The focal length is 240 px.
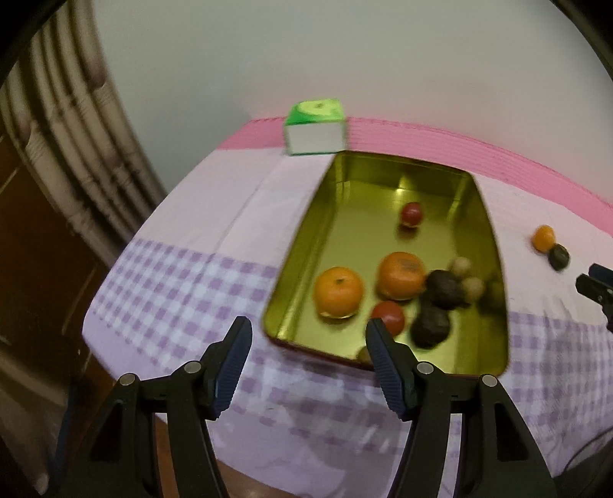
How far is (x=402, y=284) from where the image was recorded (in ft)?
0.58

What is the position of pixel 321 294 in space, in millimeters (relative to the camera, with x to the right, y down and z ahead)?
(10, 27, 178)

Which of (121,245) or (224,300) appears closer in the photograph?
(224,300)

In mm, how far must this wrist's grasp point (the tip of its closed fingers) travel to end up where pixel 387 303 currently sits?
73

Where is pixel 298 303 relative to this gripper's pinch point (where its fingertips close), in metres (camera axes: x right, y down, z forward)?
(-0.008, 0.004, 0.075)

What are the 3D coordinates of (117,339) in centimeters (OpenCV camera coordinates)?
(-22.3, 9.4, 19.8)

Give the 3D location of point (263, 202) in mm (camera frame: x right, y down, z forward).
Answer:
(-58, -74, 301)

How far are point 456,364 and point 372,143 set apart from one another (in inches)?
14.62

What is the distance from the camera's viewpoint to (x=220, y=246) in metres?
0.26

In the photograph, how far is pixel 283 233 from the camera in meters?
0.26

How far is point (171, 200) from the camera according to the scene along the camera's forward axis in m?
0.34

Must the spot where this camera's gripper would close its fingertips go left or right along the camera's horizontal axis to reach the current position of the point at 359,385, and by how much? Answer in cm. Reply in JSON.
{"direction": "right", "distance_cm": 4.0}

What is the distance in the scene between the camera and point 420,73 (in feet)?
1.04

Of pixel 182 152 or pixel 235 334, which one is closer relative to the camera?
pixel 235 334

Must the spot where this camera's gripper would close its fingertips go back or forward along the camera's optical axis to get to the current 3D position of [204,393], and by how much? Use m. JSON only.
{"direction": "back", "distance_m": 0.066}

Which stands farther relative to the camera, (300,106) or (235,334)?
(300,106)

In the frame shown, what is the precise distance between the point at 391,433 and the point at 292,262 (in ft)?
0.52

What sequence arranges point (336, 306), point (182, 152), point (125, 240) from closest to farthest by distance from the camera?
point (336, 306) → point (182, 152) → point (125, 240)

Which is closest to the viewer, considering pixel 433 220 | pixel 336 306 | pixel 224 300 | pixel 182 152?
pixel 336 306

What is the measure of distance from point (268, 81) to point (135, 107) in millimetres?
557

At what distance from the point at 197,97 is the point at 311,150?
44.0 centimetres

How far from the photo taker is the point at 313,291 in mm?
185

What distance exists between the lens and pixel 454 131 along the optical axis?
385 mm

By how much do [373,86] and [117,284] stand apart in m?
0.57

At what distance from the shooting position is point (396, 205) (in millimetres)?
268

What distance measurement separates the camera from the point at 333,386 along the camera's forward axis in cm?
16.1

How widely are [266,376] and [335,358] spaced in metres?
0.07
